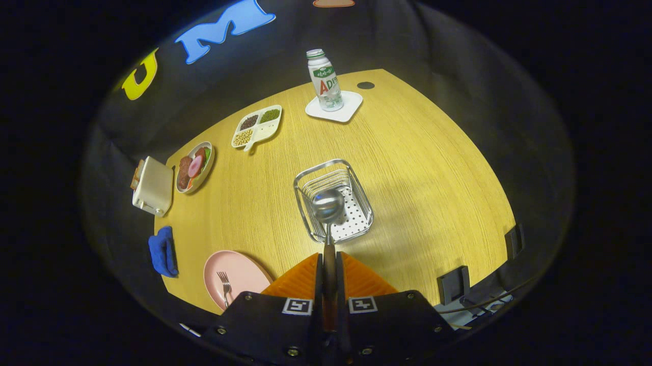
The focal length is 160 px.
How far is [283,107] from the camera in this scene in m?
0.436

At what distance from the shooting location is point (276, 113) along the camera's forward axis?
40.6 cm

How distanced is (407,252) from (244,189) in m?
0.350

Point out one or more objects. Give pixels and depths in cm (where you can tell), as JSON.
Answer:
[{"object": "spoon", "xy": [328, 206]}, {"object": "wire cutlery holder", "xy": [356, 223]}, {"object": "pink plate", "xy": [244, 272], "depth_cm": 24.4}, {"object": "table", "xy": [417, 168], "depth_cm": 26.9}, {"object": "fork", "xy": [225, 287], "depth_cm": 23.3}]

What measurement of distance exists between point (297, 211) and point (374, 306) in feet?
0.799

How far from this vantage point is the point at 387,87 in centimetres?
38.8

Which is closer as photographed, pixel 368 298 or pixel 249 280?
pixel 368 298

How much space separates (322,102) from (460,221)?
0.412 meters

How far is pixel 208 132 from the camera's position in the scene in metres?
0.501

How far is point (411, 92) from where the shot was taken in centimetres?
36.0

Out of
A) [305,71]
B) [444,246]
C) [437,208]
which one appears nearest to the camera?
[444,246]

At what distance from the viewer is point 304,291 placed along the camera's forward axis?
81mm

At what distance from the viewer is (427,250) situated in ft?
0.683

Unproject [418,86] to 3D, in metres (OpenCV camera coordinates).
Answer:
(0.387, -0.510, 0.505)

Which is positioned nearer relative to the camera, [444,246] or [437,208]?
[444,246]

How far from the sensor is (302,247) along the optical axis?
0.841 ft

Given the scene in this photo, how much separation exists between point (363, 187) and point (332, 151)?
10.9 centimetres

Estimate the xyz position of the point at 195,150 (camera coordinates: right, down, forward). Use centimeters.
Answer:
(-48.8, -15.2, 42.4)
